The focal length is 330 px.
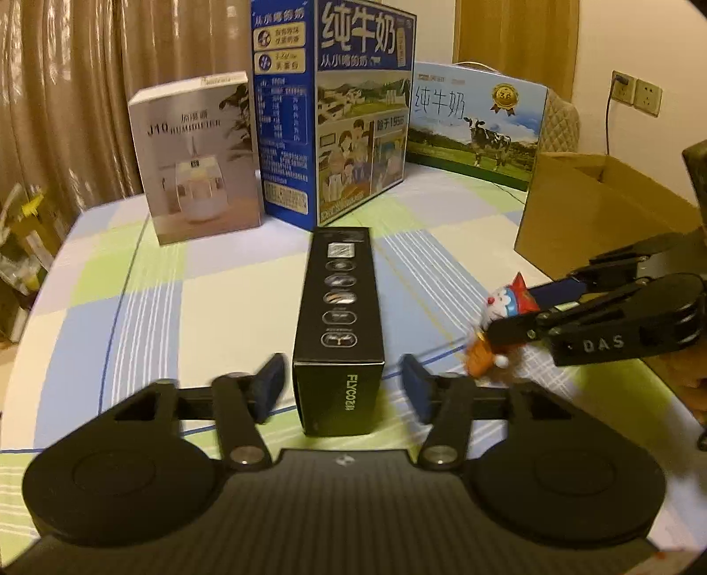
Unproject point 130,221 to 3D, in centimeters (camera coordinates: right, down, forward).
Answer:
(-32.0, -8.7, 41.2)

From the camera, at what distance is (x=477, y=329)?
224 mm

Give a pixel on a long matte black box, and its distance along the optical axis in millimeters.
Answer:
[337, 318], 159 millimeters

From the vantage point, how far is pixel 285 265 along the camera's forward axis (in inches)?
13.30

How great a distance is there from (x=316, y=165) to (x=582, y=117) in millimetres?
934

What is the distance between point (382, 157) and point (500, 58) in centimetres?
49.2

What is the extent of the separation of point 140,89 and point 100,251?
3.342 ft

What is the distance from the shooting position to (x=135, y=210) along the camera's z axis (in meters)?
0.44

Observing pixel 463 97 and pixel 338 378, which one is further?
pixel 463 97

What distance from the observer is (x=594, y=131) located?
0.70 metres

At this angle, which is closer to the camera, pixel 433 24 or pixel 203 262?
pixel 203 262

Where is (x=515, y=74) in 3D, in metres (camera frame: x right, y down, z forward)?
(0.424, -0.512, 0.623)

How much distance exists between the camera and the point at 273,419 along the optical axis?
0.670 feet

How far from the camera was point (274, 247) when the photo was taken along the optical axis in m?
0.36

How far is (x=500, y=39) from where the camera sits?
0.55 m

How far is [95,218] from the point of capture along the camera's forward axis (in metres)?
0.43

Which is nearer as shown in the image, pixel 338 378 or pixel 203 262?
pixel 338 378

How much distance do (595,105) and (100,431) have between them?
1152mm
